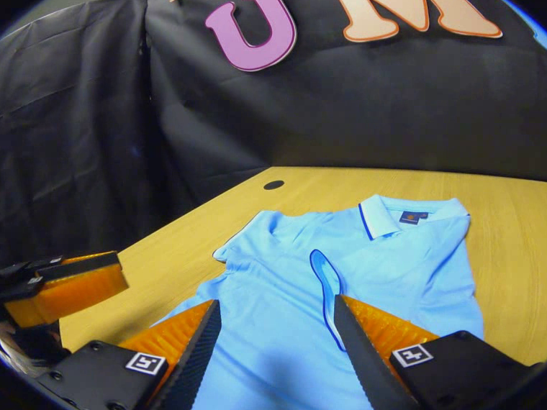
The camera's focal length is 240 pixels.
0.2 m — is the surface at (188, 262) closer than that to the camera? Nope
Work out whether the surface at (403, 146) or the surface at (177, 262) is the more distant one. The surface at (403, 146)
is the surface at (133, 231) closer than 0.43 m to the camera Nope
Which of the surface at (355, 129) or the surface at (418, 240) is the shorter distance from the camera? The surface at (418, 240)
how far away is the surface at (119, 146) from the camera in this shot About 0.650 m
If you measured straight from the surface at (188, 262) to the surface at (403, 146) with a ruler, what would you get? About 0.495 m
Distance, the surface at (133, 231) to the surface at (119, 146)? About 0.350 m
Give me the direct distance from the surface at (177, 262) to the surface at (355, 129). About 0.476 m
